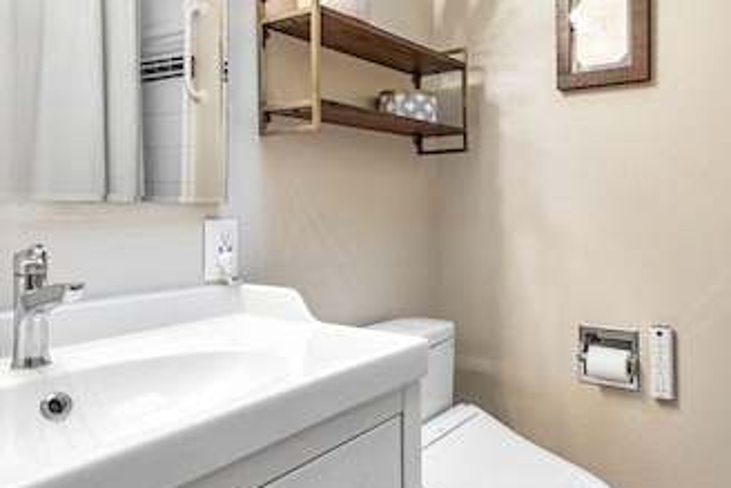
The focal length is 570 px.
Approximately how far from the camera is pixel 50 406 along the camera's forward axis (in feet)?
2.65

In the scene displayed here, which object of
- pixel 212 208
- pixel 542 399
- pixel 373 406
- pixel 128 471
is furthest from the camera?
pixel 542 399

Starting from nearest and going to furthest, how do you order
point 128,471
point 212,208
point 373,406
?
point 128,471 → point 373,406 → point 212,208

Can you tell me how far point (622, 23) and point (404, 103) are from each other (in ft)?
2.00

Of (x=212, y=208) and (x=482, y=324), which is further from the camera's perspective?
(x=482, y=324)

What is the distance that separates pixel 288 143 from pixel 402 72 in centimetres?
54

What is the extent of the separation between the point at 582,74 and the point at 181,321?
1.17 m

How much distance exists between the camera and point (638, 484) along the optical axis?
57.8 inches

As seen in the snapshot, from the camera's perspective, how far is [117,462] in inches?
20.1

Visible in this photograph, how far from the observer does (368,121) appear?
1.43 meters

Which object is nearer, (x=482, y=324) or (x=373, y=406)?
(x=373, y=406)

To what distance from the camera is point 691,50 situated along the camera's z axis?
133 cm

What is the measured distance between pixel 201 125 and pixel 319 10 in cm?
35

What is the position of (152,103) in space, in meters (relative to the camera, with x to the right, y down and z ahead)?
(-0.39, -0.27, 1.13)

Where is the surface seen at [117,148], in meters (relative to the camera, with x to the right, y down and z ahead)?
(-0.44, -0.17, 1.08)

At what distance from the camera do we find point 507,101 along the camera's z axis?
1669 mm

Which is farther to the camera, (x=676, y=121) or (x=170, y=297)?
(x=676, y=121)

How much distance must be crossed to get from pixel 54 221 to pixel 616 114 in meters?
1.30

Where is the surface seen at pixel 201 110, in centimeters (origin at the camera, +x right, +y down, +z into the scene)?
(-32, -27, 120)

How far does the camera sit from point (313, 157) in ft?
4.74

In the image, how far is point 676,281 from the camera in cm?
139

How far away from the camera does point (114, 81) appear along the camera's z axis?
1076 mm

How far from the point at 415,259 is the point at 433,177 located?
28 cm
